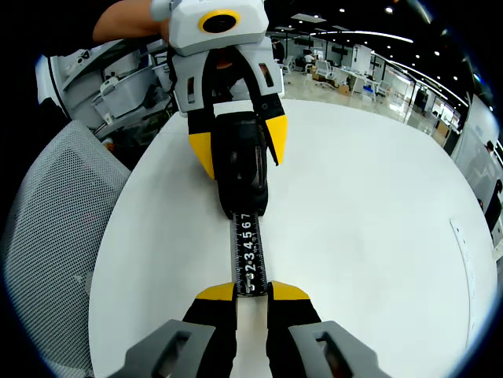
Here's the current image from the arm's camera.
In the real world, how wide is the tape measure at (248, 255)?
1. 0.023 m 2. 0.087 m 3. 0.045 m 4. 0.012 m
1
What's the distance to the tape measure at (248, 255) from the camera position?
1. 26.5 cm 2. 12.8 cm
2
